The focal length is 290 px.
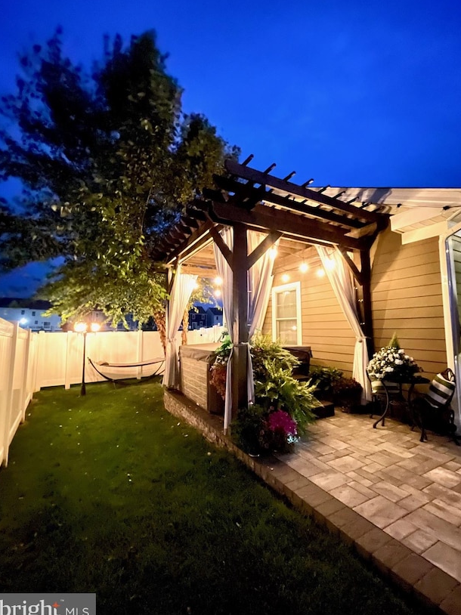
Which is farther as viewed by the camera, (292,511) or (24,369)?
(24,369)

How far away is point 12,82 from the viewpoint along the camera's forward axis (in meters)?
8.97

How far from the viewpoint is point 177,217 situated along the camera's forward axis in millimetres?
9712

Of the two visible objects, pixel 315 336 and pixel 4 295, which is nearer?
pixel 315 336

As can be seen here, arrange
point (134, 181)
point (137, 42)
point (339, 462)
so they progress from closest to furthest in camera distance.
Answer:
point (339, 462)
point (134, 181)
point (137, 42)

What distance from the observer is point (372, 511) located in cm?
225

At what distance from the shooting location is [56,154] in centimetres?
890

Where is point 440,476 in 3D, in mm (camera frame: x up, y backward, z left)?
(-1627, -2759, -2029)

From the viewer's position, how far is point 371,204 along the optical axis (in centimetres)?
444

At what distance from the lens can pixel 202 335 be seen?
1045 centimetres

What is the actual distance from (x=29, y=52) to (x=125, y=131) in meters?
5.19

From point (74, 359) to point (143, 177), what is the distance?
5197mm

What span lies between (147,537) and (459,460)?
3218 mm

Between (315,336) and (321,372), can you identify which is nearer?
(321,372)

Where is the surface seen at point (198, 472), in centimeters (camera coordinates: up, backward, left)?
(-180, -314, 35)

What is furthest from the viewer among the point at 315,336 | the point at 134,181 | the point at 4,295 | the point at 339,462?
the point at 4,295

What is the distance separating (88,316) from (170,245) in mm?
4355

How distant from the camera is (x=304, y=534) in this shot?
7.01 ft

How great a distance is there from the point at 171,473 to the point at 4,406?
2.04 metres

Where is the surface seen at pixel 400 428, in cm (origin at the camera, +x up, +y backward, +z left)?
(-172, -408, -242)

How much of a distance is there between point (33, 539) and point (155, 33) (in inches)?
514

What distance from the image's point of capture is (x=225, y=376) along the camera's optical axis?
13.2ft

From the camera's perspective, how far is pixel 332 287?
5587 mm
